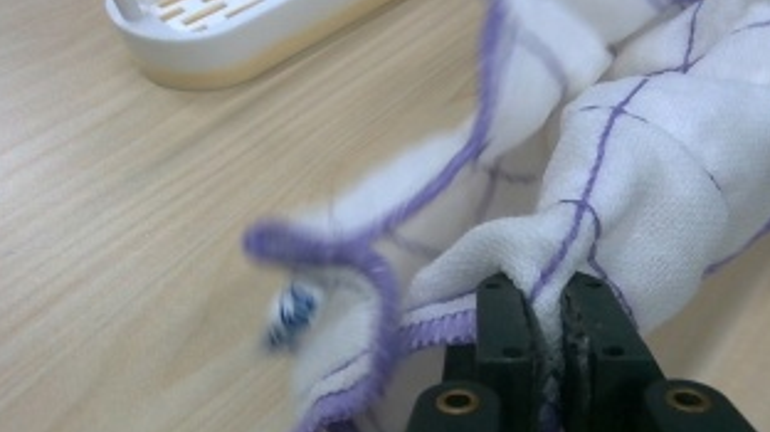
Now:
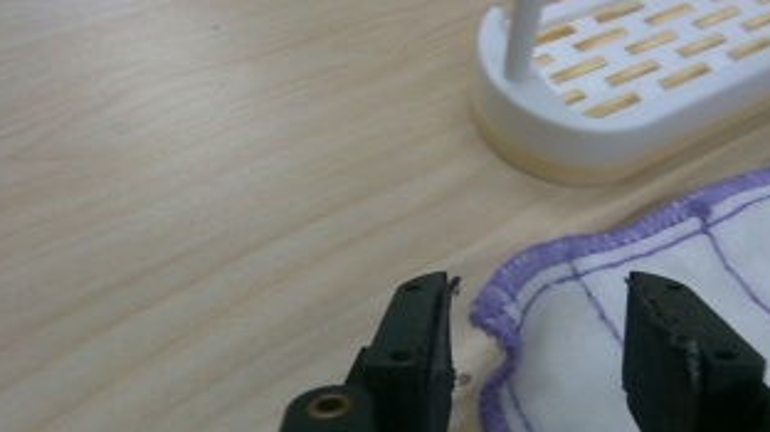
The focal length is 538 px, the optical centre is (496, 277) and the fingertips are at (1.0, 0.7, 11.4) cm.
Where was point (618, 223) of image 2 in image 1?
[245, 106]
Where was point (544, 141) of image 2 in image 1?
[169, 58]
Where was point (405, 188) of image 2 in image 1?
[81, 116]
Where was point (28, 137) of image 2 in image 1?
out of view
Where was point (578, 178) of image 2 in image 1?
[208, 83]
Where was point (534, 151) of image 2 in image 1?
[169, 69]
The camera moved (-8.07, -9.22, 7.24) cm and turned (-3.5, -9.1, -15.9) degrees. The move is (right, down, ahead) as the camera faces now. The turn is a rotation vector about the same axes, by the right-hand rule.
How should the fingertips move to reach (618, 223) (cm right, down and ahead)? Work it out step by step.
Match in image 1: (245, 106)
Lens distortion: small
Corrected for the turn = (245, 106) rotated by (3.5, 9.1, 15.9) degrees = (395, 30)
Parallax in x = 395 - 618 = -223 px
Pixels from centre = 395 - 496 = -101 px
Depth = (focal length × move right - pixels from centre × move ahead) / parallax = (538 × (-8.07) - (-101) × 7.24) / (-223) = (-4341.66 - (-731.24)) / (-223) = -3610.42 / (-223) = 16.2 cm
Right of the camera = (x - centre x) × depth / focal length = (618 - 496) × 16.2 / 538 = 3.7 cm
Down from the camera = (y - centre y) × depth / focal length = (223 - 277) × 16.2 / 538 = -1.6 cm
From the fingertips = (right, down, depth) - fingertips = (3.7, -1.6, 16.2) - (1.0, 0.7, 11.4) = (2.7, -2.3, 4.8) cm
Between the fingers? no
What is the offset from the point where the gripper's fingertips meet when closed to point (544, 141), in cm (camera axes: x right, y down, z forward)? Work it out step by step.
Match in image 1: (169, 58)
Lens distortion: small
Corrected for the turn = (169, 58) rotated by (3.5, 9.1, 15.9) degrees = (339, -32)
Parallax in x = 339 - 544 = -205 px
Pixels from centre = 339 - 496 = -157 px
Depth = (focal length × move right - pixels from centre × move ahead) / parallax = (538 × (-8.07) - (-157) × 7.24) / (-205) = (-4341.66 - (-1136.68)) / (-205) = -3204.98 / (-205) = 15.6 cm
Right of the camera = (x - centre x) × depth / focal length = (544 - 496) × 15.6 / 538 = 1.4 cm
Down from the camera = (y - centre y) × depth / focal length = (141 - 277) × 15.6 / 538 = -3.9 cm
From the fingertips = (right, down, depth) - fingertips = (1.4, -3.9, 15.6) - (1.0, 0.7, 11.4) = (0.4, -4.6, 4.2) cm
Between the fingers? no
